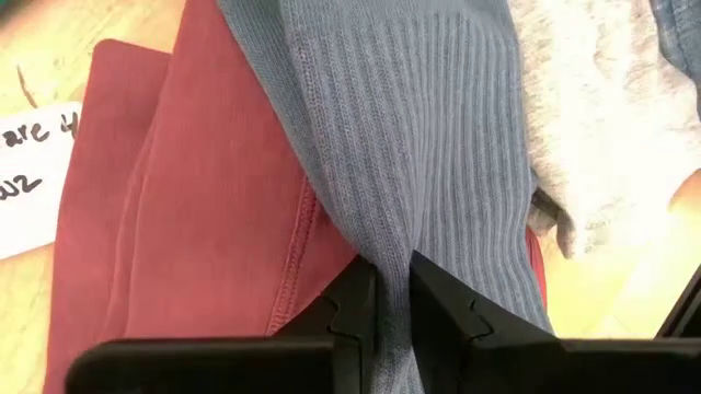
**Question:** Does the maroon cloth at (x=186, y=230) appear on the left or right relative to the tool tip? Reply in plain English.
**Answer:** In this image, the maroon cloth at (x=186, y=230) sits on the gripper's left.

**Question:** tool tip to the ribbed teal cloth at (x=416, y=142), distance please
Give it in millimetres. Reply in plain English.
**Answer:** The gap from the gripper tips to the ribbed teal cloth at (x=416, y=142) is around 37 mm.

